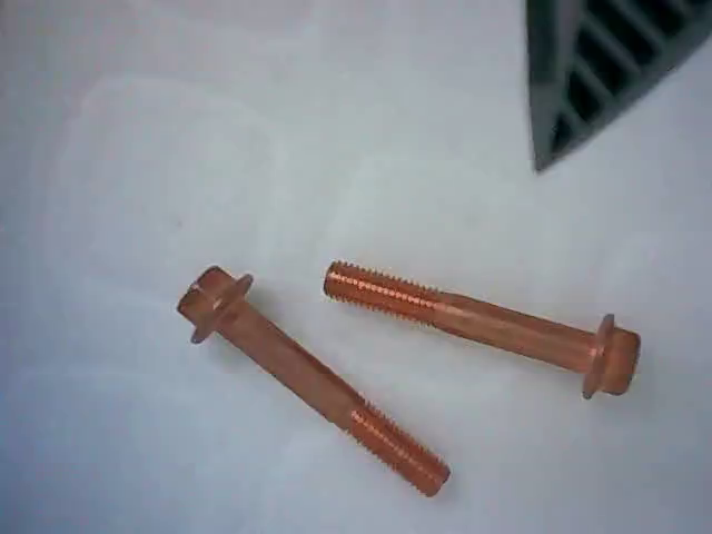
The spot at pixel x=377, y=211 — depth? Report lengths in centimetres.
Somewhere near 18.8 cm.

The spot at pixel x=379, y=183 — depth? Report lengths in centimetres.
Somewhere near 18.9 cm.

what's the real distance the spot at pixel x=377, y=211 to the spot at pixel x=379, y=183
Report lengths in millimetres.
I'd say 11 mm.

